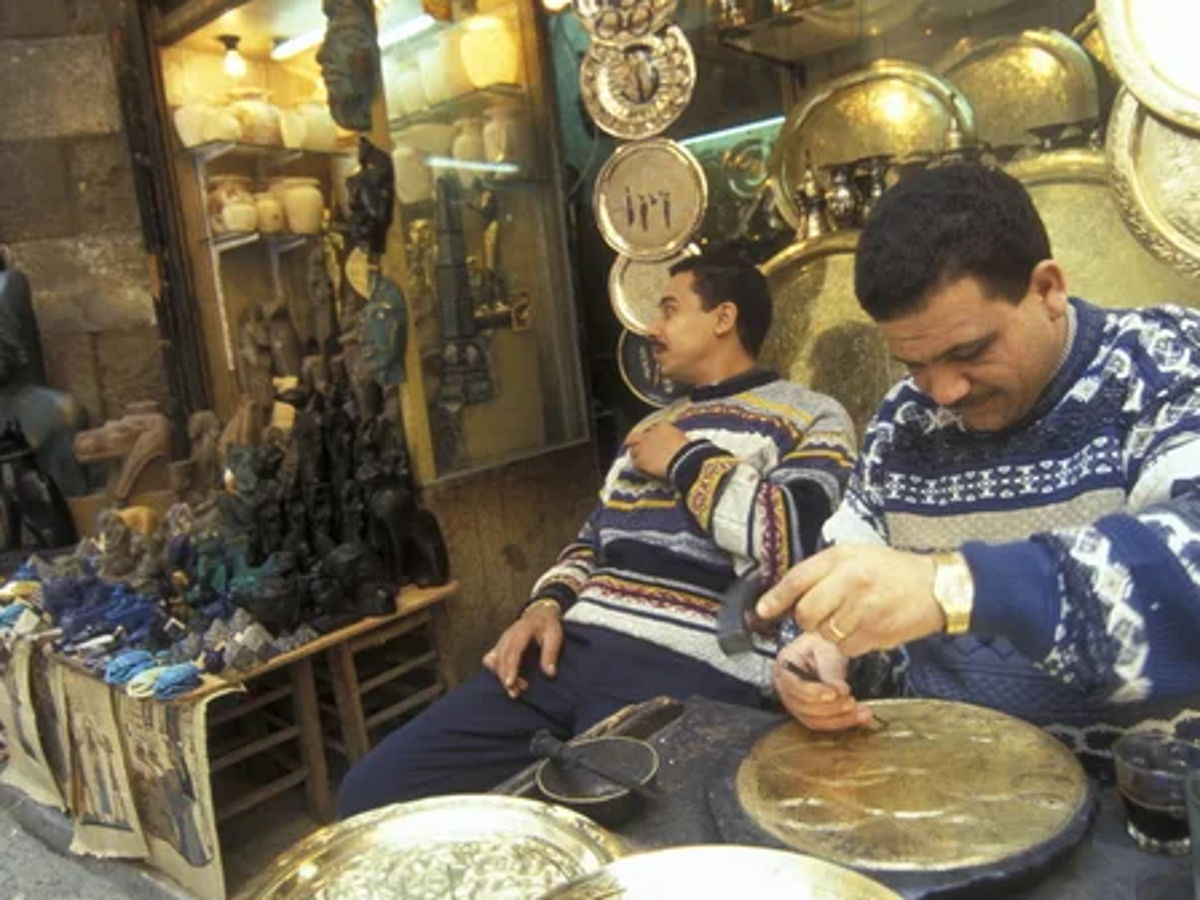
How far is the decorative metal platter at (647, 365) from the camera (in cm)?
331.6
